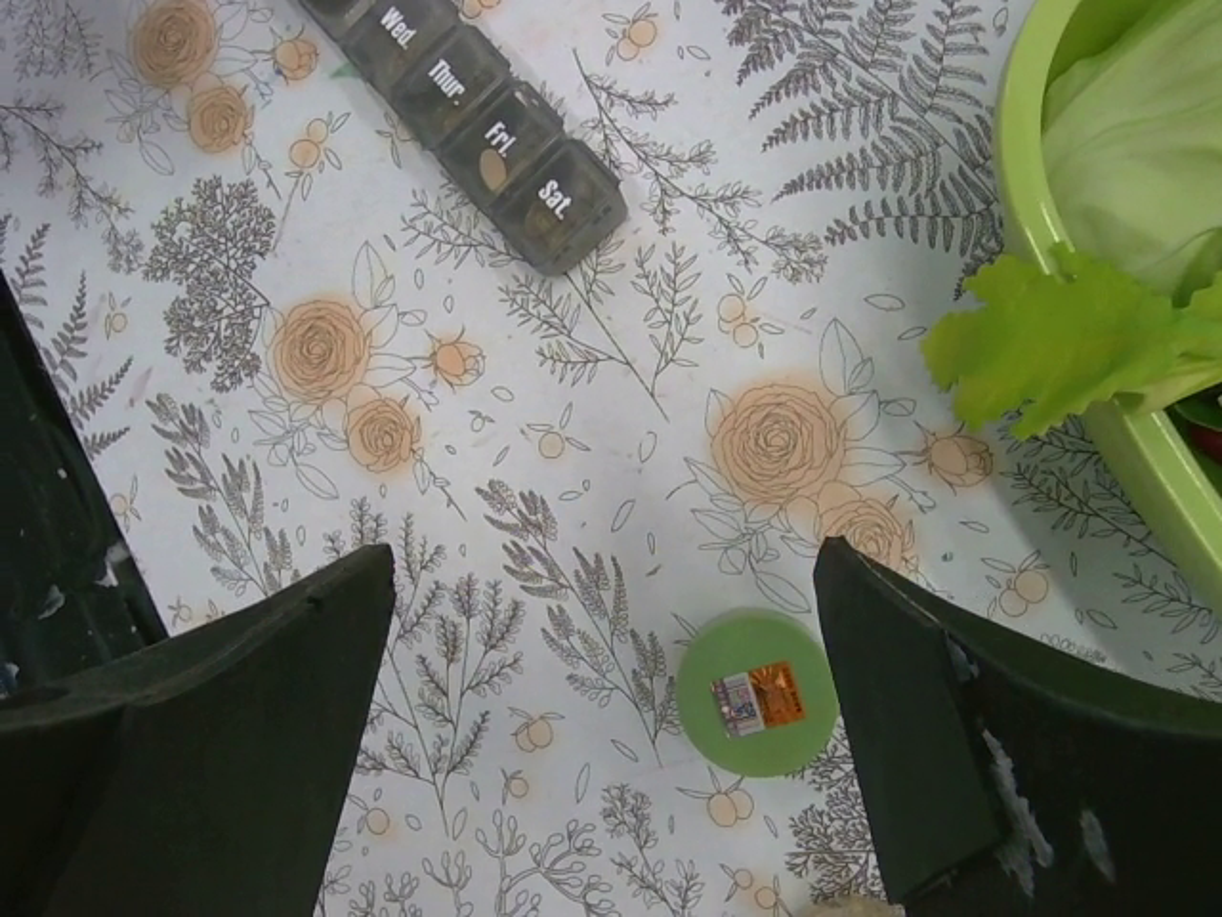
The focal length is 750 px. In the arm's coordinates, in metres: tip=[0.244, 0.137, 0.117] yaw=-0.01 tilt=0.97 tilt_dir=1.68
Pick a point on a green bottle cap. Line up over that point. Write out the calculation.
Green bottle cap: pixel (757, 690)
Spot straight below the gripper: (663, 551)
Error right in the picture ≈ 0.029 m
Error up in the picture ≈ -0.042 m
Picture right, in the arm's axes = (cos(yaw), sin(yaw)) = (cos(-0.01), sin(-0.01)) = (1.000, -0.010)
Picture up, in the arm's axes = (-sin(yaw), cos(yaw)) = (0.010, 1.000)
Move = error right × picture right + error up × picture up = 0.029 × (1.000, -0.010) + (-0.042) × (0.010, 1.000) = (0.029, -0.042) m
Goal = tip + move = (0.244, 0.137) + (0.029, -0.042) = (0.273, 0.095) m
Length of the move = √(0.029² + (-0.042)²) = 0.051 m
Lined up to begin with (within 0.02 m)? 0.051 ≥ 0.02, so no
